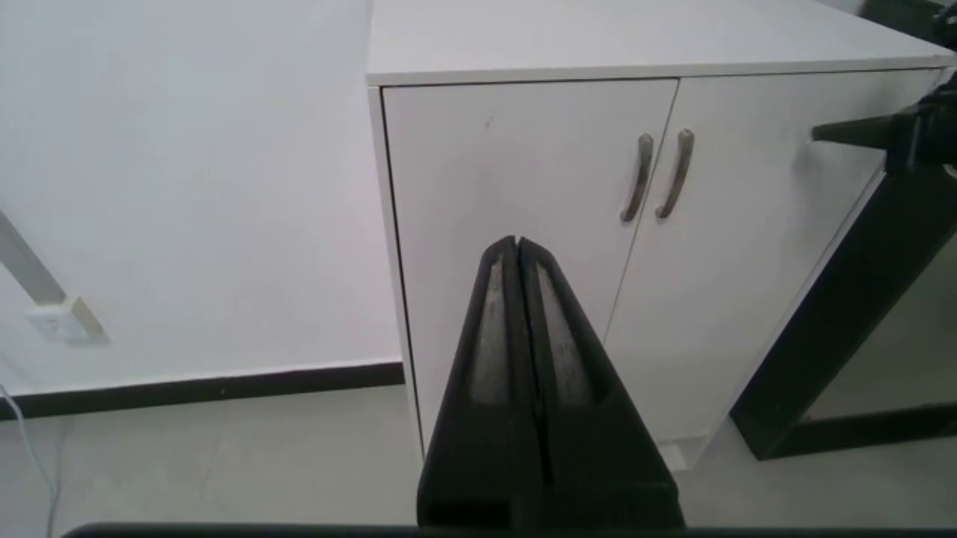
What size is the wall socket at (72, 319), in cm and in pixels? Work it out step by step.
Actual size ≈ 7.9 cm
Edges: (40, 330), (92, 314)
Size in pixels = √((92 - 40)² + (330 - 314)²) = 54 px
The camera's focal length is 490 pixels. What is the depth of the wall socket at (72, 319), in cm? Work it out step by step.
Depth = focal length × actual size / size in pixels = 490 × 7.9 / 54 = 71.7 cm
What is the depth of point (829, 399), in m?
0.705
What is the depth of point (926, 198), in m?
0.511
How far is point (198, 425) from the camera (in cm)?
84.7
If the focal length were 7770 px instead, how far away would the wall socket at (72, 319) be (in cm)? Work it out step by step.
Depth = focal length × actual size / size in pixels = 7770 × 7.9 / 54 = 1136.7 cm
